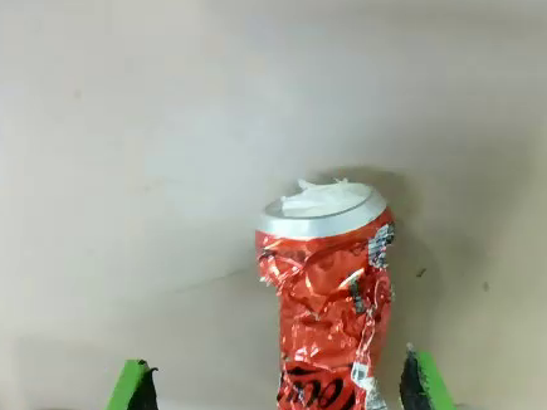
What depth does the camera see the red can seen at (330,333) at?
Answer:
18.3 cm
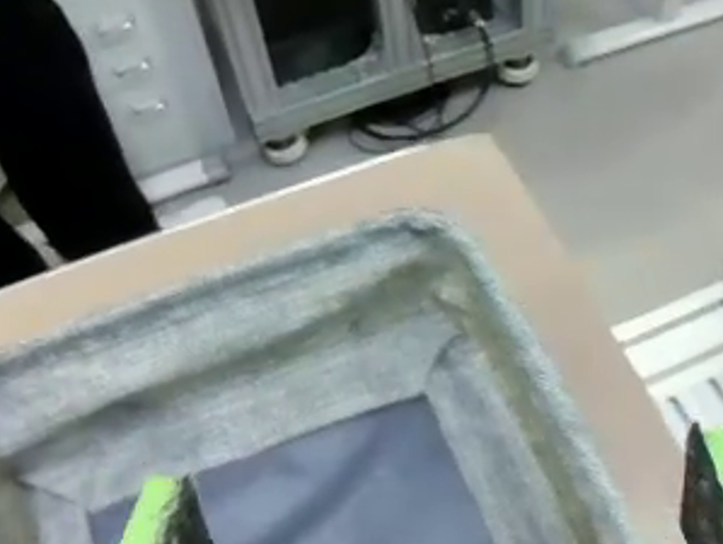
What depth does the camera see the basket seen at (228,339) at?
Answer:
35.2 cm
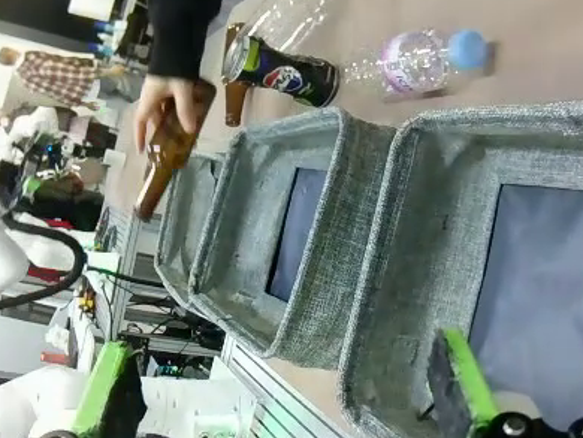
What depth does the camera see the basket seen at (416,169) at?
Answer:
38.0 cm
